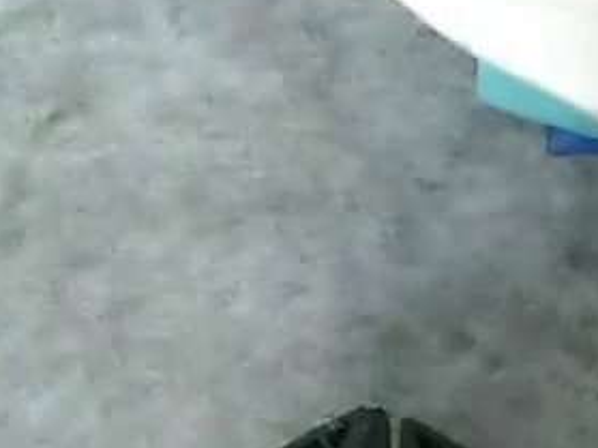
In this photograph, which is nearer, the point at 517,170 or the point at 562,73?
the point at 562,73

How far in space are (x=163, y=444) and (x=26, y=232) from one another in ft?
0.118

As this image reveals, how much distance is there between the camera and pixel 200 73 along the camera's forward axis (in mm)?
146

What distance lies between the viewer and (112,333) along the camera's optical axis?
142 millimetres

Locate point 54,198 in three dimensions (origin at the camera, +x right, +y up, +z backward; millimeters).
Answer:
(-34, 3, -146)

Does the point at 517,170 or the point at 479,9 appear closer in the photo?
the point at 479,9

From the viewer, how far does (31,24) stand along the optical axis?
0.492 feet

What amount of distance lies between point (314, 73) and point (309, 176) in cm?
1.5

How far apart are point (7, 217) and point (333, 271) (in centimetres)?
4.7

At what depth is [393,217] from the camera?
0.138m

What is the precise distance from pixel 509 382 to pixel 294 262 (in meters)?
0.035

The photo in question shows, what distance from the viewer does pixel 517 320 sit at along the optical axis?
134mm

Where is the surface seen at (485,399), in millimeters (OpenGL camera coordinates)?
(26, -25, -133)

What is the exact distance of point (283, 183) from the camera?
141 millimetres

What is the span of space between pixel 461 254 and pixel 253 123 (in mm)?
35

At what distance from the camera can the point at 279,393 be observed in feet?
0.449

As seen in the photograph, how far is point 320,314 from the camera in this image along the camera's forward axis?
0.138m

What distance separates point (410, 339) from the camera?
135mm

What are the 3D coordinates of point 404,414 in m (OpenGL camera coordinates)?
(0.014, -0.027, -0.134)

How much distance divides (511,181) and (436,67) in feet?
0.065

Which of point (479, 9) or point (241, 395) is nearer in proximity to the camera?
point (479, 9)
